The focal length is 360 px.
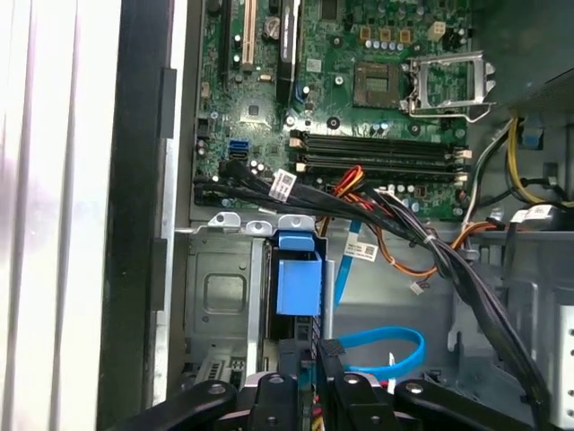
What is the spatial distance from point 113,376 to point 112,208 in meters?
0.070

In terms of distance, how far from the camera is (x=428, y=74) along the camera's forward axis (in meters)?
0.324

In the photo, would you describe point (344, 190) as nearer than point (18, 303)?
Yes

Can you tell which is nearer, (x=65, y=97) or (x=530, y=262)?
(x=530, y=262)

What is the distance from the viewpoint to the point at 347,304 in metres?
0.330

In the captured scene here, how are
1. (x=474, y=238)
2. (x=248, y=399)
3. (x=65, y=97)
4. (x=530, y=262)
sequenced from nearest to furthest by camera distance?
(x=248, y=399)
(x=530, y=262)
(x=474, y=238)
(x=65, y=97)

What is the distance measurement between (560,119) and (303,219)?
0.975ft

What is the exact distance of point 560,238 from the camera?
0.702 feet

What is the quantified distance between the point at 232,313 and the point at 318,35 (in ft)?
0.861

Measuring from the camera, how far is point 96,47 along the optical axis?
32.3cm

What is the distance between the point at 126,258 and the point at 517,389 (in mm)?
271

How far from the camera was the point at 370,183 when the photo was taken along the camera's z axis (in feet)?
1.022

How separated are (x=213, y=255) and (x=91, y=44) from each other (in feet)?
0.734

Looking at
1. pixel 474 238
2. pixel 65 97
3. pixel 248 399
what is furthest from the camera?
pixel 65 97

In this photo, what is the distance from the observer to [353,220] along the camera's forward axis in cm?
25.6

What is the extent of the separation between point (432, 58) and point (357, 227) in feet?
0.580

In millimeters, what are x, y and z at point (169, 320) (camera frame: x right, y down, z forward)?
(-52, 45, 159)

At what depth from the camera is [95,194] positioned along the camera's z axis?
0.320 meters

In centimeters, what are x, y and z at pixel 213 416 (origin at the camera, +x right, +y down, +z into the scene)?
(-2.0, 5.4, 9.8)

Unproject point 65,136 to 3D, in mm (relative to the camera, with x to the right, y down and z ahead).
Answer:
(-198, -75, 319)

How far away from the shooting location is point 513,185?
30.0cm

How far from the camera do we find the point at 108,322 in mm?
148

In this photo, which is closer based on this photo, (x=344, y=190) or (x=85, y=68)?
(x=344, y=190)
